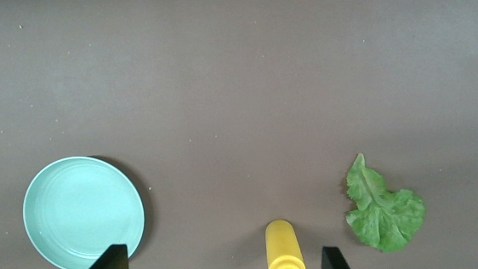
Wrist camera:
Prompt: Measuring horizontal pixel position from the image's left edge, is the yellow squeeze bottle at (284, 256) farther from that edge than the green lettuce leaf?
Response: no

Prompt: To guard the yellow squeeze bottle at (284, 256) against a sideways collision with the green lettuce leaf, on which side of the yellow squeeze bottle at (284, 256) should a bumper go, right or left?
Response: right

